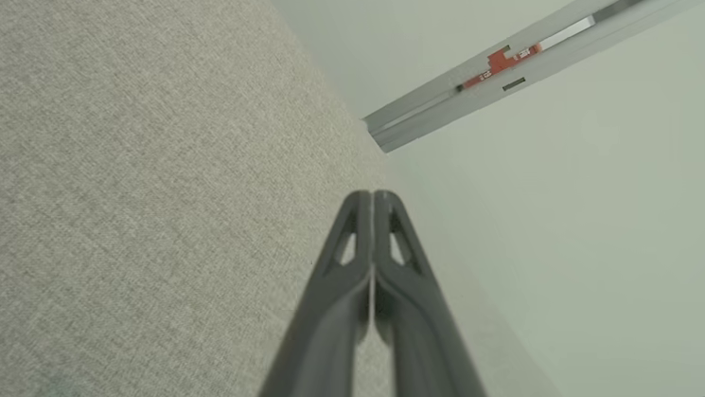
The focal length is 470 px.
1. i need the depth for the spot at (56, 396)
around 15 centimeters
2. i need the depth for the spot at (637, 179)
around 75 centimeters
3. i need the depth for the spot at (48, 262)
around 16 centimeters
